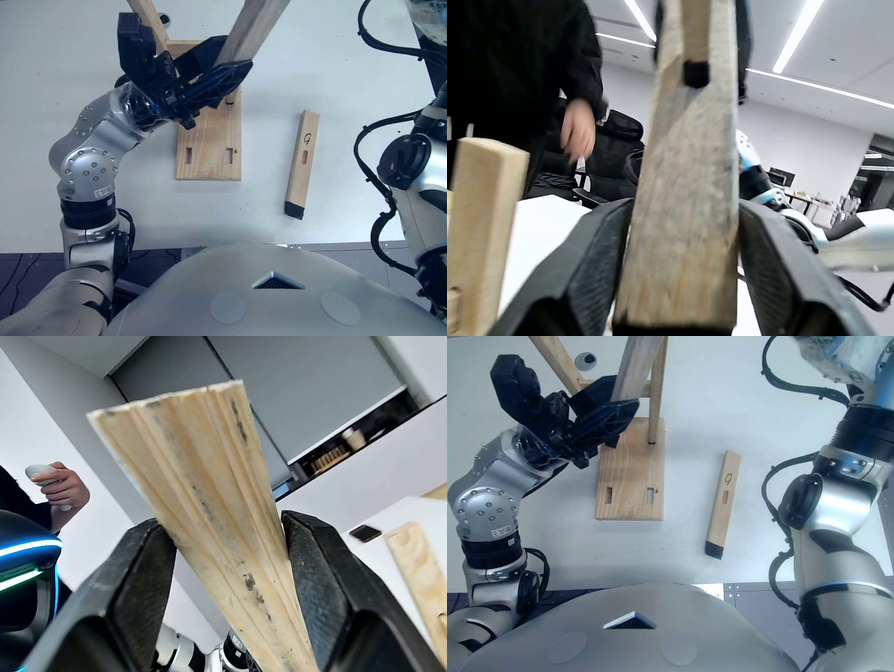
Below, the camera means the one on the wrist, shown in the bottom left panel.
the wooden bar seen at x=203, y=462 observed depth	7.2 centimetres
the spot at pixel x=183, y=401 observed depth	6.6 centimetres
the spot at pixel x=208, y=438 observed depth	7.0 centimetres
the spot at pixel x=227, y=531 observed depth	8.1 centimetres
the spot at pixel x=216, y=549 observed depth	8.3 centimetres
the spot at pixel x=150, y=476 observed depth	7.0 centimetres
